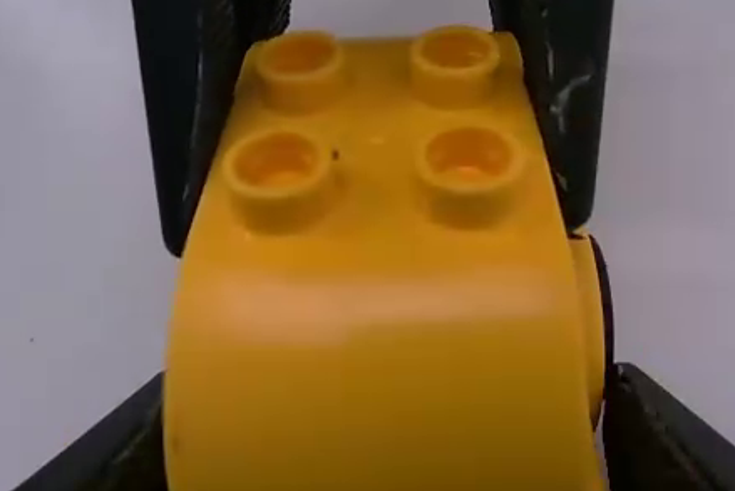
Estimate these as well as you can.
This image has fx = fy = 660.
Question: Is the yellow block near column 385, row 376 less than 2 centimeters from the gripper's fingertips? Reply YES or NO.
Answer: NO

